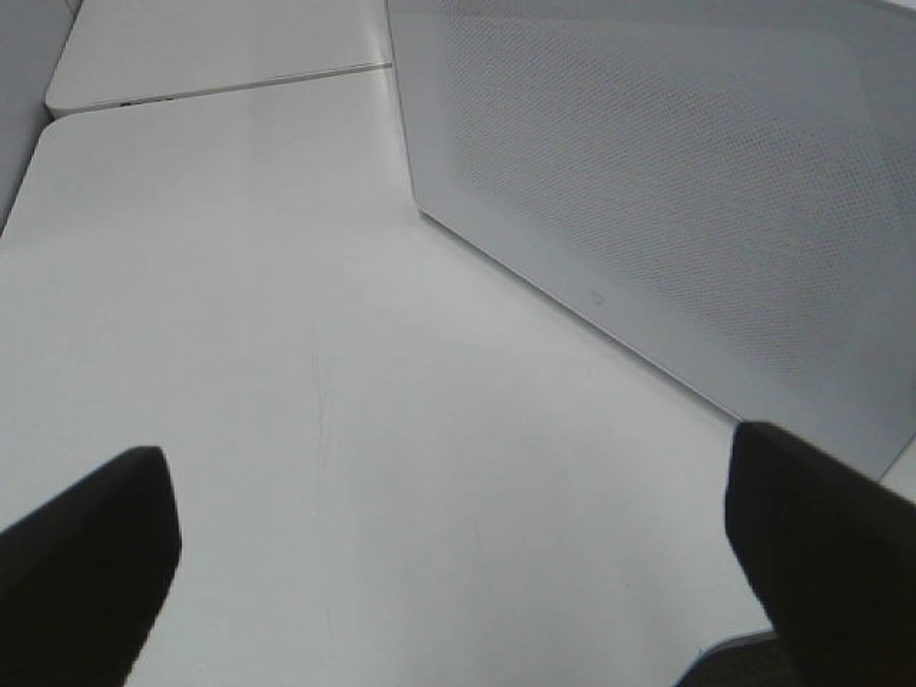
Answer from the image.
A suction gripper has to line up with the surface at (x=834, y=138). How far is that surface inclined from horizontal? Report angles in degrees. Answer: about 90°
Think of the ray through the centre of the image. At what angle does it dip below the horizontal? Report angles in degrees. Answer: about 52°
